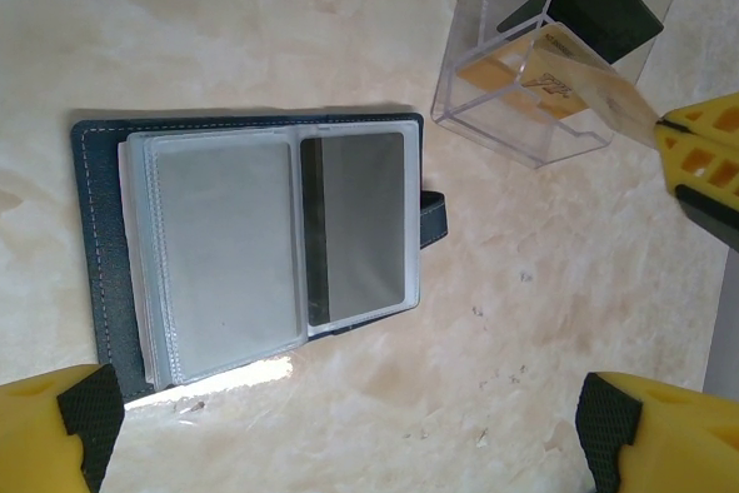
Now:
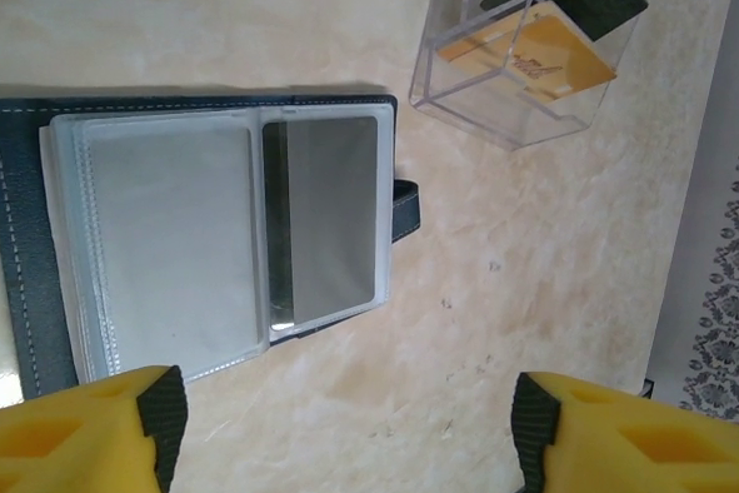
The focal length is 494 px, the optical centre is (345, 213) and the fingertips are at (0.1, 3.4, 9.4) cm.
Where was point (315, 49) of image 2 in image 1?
[347, 74]
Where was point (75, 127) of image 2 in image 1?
[146, 142]
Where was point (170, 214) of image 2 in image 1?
[222, 218]
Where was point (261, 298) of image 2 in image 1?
[300, 295]
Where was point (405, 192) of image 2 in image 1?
[432, 201]
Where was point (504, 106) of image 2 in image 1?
[525, 123]
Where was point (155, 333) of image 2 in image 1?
[209, 322]
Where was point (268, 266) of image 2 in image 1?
[306, 267]
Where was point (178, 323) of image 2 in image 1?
[227, 314]
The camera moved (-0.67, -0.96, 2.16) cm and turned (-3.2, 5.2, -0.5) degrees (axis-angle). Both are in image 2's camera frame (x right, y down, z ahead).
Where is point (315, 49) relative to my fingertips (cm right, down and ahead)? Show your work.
Match in image 1: (347, 74)
Lens distortion: small
With the camera's turn undone = (347, 74) rotated by (3.2, -5.2, 0.5) degrees = (303, 43)
Shift in x = 303 − 315 = -12 px
Pixels from centre = 303 − 345 = -42 px
Depth = (focal length × move right − pixels from centre × move ahead) ÷ shift = (494 × (-0.67) − (-42) × 2.16) ÷ (-12) = (-330.98 − (-90.72)) ÷ (-12) = -240.26 ÷ (-12) = 20.0 cm
Right of the camera = (x − centre x) × depth ÷ focal length = (315 − 345) × 20.0 ÷ 494 = -1.2 cm
Down from the camera = (y − centre y) × depth ÷ focal length = (49 − 213) × 20.0 ÷ 494 = -6.6 cm
From the fingertips = (right, down, depth) − fingertips = (-1.2, -6.6, 20.0) − (0.1, 3.4, 9.4) = (-1.3, -10.0, 10.6) cm
Between the fingers? no
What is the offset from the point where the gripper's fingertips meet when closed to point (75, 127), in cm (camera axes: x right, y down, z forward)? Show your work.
Match in image 1: (146, 142)
Lens distortion: small
With the camera's turn undone = (146, 142) rotated by (3.2, -5.2, 0.5) degrees = (90, 108)
Shift in y = 108 − 127 = -19 px
Pixels from centre = 108 − 213 = -105 px
Depth = (focal length × move down − pixels from centre × move ahead) ÷ shift = (494 × (-0.96) − (-105) × 2.16) ÷ (-19) = (-474.24 − (-226.8)) ÷ (-19) = -247.44 ÷ (-19) = 13.0 cm
Right of the camera = (x − centre x) × depth ÷ focal length = (75 − 345) × 13.0 ÷ 494 = -7.1 cm
Down from the camera = (y − centre y) × depth ÷ focal length = (127 − 213) × 13.0 ÷ 494 = -2.3 cm
From the fingertips = (right, down, depth) − fingertips = (-7.1, -2.3, 13.0) − (0.1, 3.4, 9.4) = (-7.2, -5.7, 3.6) cm
Between the fingers? no
